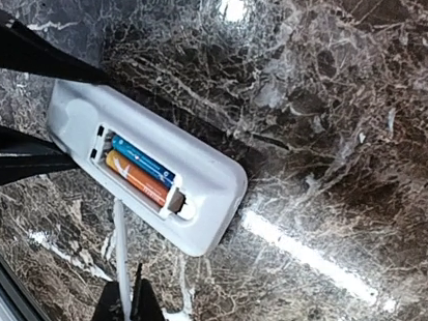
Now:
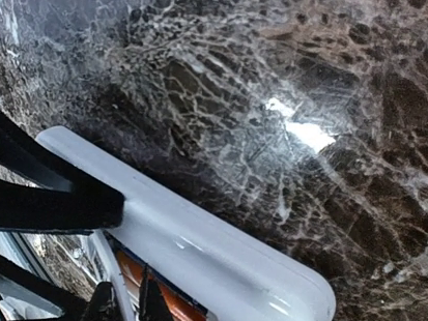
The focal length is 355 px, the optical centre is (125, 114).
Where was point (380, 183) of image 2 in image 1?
[212, 90]
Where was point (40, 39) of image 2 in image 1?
hidden
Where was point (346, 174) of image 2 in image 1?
[198, 91]
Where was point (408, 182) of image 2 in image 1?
[223, 85]
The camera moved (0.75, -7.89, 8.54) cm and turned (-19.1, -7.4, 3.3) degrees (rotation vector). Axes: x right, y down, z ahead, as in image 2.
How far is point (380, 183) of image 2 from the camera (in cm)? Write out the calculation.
In image 1: (212, 90)
Lens distortion: too large to triangulate
Depth ≈ 5.7 cm
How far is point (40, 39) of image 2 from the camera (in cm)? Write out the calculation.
In image 1: hidden, so can't triangulate
Depth ≈ 15.0 cm
